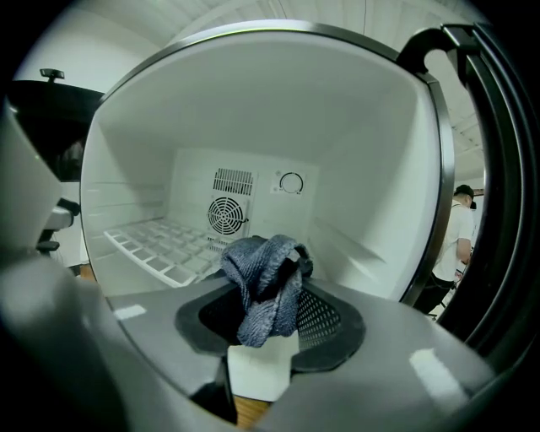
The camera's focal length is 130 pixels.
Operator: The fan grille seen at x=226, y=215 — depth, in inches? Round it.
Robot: 10
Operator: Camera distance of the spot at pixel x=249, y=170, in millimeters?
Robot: 251
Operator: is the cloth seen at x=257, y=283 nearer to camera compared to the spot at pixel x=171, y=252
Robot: Yes.
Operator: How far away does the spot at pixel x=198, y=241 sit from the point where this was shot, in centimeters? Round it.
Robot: 21
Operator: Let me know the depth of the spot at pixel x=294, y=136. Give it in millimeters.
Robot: 147
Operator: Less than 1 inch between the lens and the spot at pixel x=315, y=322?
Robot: No.
